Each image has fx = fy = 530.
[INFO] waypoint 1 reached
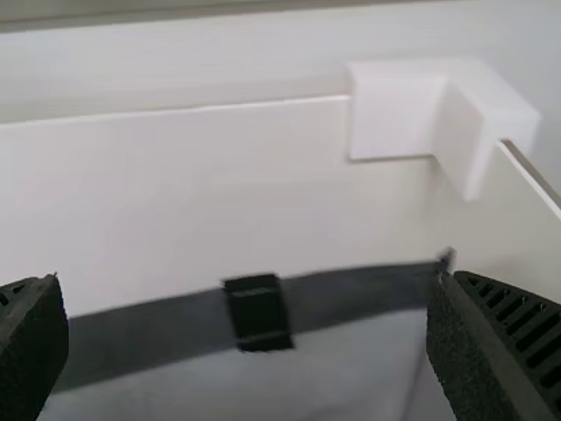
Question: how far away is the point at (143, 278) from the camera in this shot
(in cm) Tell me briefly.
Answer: About 46.2 cm.

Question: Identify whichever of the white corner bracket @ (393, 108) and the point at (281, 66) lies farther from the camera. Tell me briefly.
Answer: The point at (281, 66), by depth.

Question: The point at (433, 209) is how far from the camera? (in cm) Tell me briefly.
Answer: 42.9 cm, roughly.

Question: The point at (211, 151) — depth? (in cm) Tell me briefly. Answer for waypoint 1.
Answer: About 39.5 cm.

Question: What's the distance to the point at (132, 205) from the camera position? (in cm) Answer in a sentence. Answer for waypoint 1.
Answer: It's 41.6 cm away.

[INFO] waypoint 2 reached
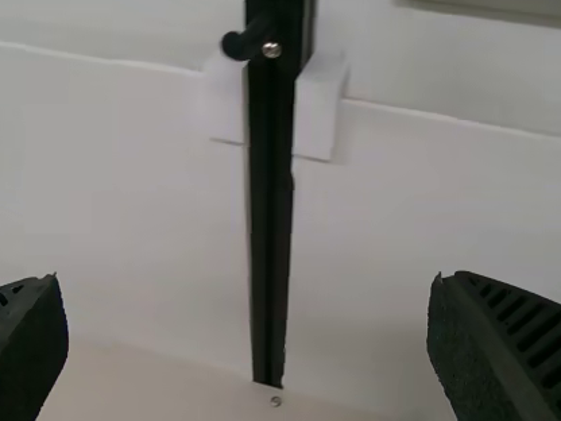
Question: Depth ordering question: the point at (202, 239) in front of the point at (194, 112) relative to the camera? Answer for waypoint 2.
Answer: No

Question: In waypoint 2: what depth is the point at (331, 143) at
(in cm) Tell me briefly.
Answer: Looks like 40.1 cm.

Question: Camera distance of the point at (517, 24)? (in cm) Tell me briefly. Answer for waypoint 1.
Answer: Approximately 55.7 cm.

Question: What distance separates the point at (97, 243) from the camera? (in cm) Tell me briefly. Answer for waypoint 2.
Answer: Looks like 57.6 cm.

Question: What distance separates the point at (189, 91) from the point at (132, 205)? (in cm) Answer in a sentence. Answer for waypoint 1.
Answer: It comes to 17.2 cm.

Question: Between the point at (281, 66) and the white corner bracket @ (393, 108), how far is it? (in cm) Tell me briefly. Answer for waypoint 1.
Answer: Best guess: 19.3 cm.

